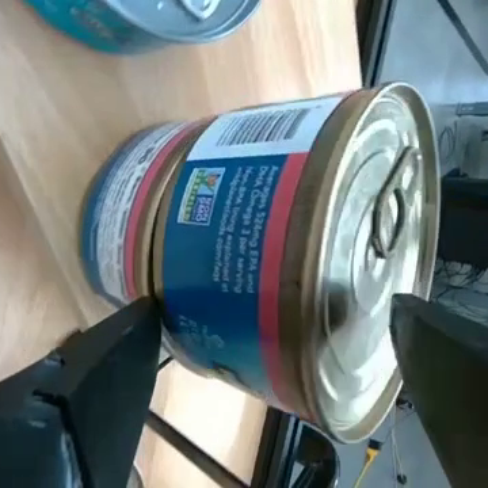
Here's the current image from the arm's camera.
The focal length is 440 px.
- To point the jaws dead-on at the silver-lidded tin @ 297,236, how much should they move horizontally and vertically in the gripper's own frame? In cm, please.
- Right 0.4 centimeters, up 2.6 centimeters
